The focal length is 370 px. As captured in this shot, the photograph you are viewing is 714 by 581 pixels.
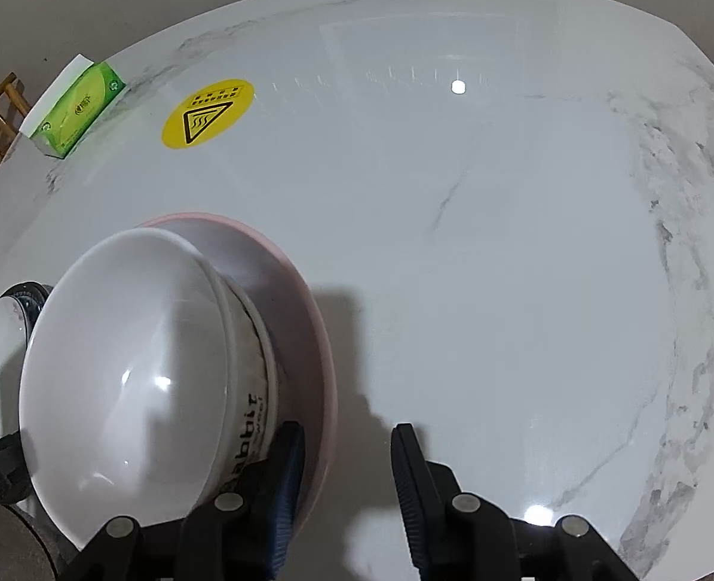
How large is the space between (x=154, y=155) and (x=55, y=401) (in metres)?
0.251

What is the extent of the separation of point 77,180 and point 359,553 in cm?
43.9

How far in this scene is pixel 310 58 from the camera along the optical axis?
30.5 centimetres

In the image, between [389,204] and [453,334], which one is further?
[389,204]

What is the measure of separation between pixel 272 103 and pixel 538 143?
8.44 inches

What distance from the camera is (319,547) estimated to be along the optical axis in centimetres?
15.1

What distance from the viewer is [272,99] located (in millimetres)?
285

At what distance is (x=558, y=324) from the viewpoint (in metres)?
0.176

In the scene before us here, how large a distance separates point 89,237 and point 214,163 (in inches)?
5.36

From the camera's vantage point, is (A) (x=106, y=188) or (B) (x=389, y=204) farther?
(A) (x=106, y=188)

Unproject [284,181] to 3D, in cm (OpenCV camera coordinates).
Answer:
(-4.9, -7.6, 24.1)

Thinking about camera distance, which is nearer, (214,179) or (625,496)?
(625,496)

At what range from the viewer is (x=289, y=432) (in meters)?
0.104

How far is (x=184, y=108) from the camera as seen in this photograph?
310 millimetres

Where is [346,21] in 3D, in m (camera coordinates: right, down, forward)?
(-0.008, -0.304, 0.331)

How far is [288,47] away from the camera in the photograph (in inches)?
12.71

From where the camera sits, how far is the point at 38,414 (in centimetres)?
10.4
